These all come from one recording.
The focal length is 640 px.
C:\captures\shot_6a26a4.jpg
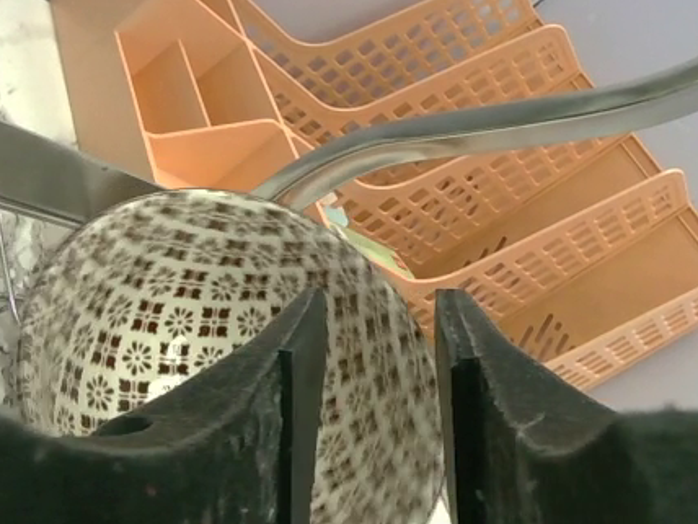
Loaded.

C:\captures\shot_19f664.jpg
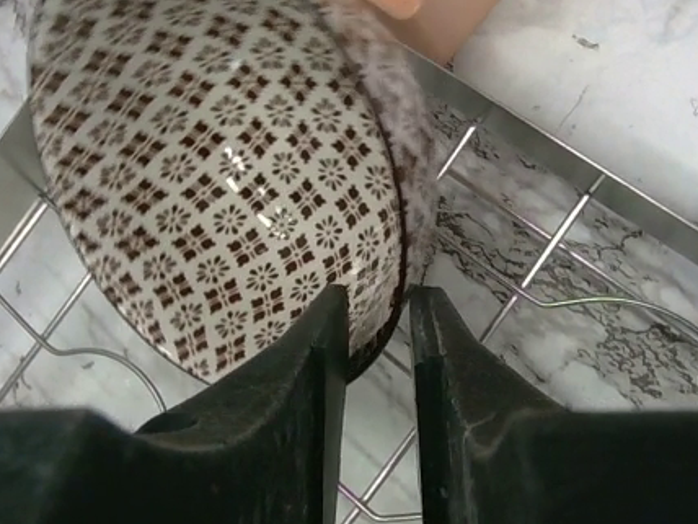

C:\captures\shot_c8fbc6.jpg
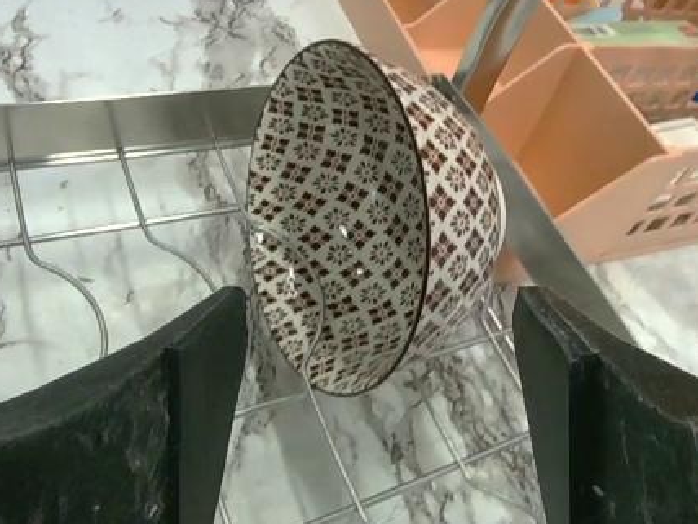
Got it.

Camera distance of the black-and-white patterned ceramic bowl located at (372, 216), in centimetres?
26.3 cm

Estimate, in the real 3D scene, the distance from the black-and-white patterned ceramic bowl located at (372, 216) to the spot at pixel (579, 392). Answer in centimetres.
17.4 cm

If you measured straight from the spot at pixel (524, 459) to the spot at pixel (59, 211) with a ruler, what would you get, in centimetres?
23.3 cm

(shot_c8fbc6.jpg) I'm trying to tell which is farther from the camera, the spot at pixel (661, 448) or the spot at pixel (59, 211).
The spot at pixel (59, 211)

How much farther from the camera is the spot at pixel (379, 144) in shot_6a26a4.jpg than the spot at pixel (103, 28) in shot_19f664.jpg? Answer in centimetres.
5.8 cm

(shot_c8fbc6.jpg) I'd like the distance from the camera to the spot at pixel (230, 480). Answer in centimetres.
24.8 cm

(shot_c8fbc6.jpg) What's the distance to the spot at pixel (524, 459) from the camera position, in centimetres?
27.6 cm

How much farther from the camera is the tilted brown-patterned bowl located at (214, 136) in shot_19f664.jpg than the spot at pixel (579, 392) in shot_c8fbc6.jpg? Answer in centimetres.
9.3 cm

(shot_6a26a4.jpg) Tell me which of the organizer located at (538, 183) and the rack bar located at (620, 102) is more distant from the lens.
The organizer

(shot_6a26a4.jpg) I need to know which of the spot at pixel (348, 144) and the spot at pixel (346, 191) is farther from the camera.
The spot at pixel (346, 191)

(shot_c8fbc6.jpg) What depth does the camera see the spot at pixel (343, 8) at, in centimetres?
44.8 cm

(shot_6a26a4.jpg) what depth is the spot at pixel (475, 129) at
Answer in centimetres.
21.2 cm

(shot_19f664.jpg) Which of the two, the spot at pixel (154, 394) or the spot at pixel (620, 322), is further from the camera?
The spot at pixel (154, 394)

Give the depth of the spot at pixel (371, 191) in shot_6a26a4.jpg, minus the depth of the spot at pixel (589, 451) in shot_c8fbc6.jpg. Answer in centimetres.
35.7 cm

